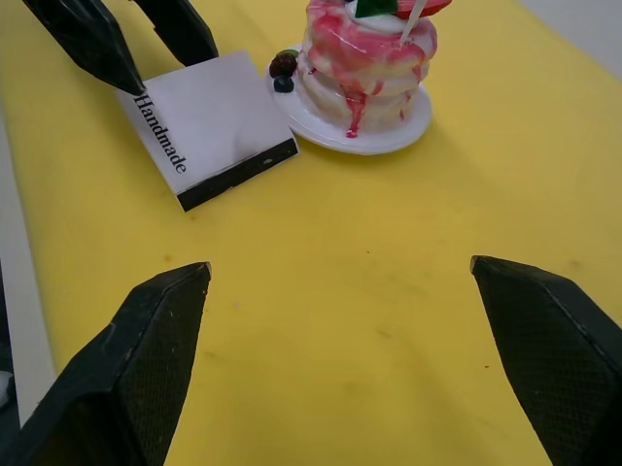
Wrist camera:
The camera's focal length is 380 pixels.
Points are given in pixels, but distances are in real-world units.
Q: Between the point at (20, 252) and the point at (190, 246), what's the distance?
A: 0.088 m
Q: Which of these two is further from the camera: the point at (567, 289), the point at (46, 294)?
A: The point at (46, 294)
Q: Let me know whether the point at (23, 132) is farther from the camera than 0.45 m. Answer yes or no.
A: No
Q: Need depth of the point at (119, 30) from the camera.
A: 0.181 m
Q: So how far away from us is the point at (20, 252) in this picture?
A: 0.201 m
Q: For this image, determine the depth of the point at (190, 246).
A: 0.211 m
